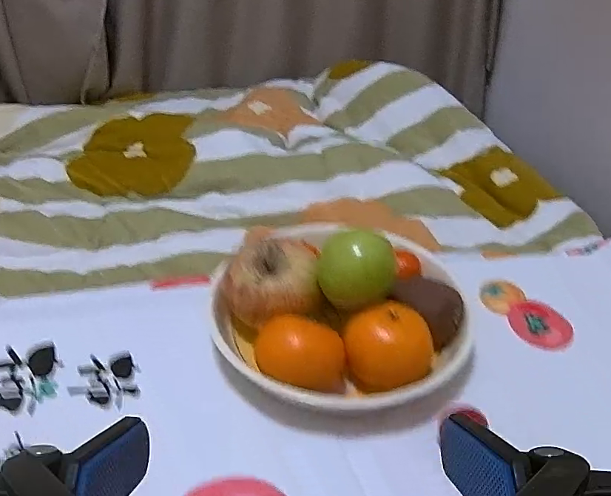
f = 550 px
Give me the range from the camera to pixel (32, 114). Measure in cm. A rough figure will do.
Answer:
I'd say 114 cm.
what depth is pixel (26, 41) at
Measure in cm. A rough figure will do.
Answer:
It's roughly 114 cm from the lens.
Give an estimate of the distance between pixel (278, 441) and pixel (32, 114). Measure in cm. A rough figure will do.
Answer:
The distance is about 109 cm.
